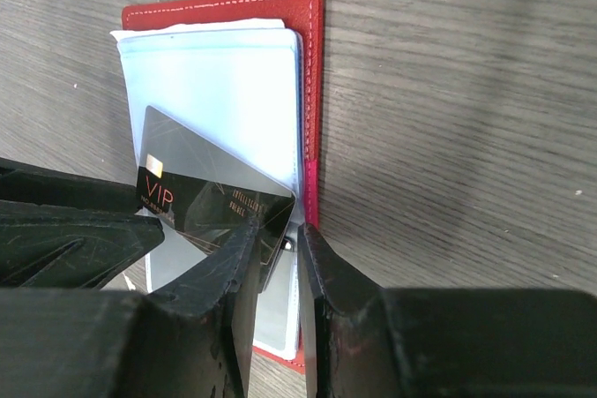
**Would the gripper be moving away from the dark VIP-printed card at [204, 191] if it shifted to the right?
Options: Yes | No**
Yes

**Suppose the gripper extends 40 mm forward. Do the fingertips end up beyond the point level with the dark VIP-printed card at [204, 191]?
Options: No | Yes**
Yes

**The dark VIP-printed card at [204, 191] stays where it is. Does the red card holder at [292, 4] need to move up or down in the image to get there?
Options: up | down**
down

